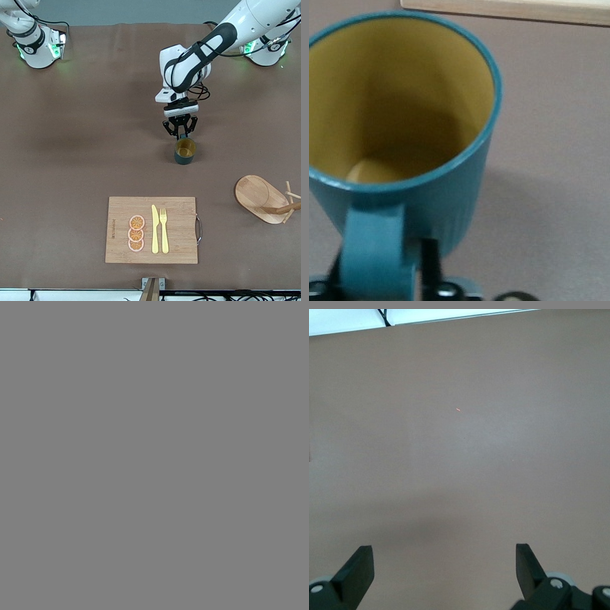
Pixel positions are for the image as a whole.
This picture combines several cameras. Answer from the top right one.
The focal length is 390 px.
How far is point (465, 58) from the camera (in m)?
0.15
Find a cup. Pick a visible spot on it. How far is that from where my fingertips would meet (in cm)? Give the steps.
Where the fingertips would meet: pixel (389, 275), depth ≈ 16.4 cm
Cup: pixel (390, 115), depth ≈ 19.9 cm
Ahead = object depth − fingertip depth = 19.9 − 16.4 = 3.5 cm
Right of the fingertips ≈ -0.1 cm
Down from the fingertips ≈ -6.9 cm
Distance = √(ahead² + right² + down²) = √(3.5² + (-0.1)² + (-6.9)²) = 7.7 cm
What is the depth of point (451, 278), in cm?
18.5
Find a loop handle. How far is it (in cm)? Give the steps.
Location: (376, 264)
Edges: (339, 266), (414, 266)
Size in pixels = 414 − 339 = 75 px
Physical size ≈ 2.2 cm
Depth = focal length × physical size / size in pixels = 390 × 2.2 / 75 = 11.4 cm
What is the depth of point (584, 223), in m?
0.20
